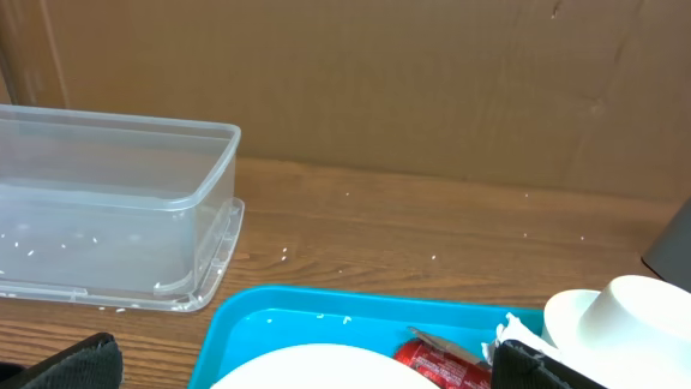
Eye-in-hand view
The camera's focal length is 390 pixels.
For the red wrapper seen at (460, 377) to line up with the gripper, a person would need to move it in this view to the left.
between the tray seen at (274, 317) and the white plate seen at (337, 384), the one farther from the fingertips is the tray.
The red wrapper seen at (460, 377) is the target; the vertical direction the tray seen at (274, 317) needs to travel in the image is down.
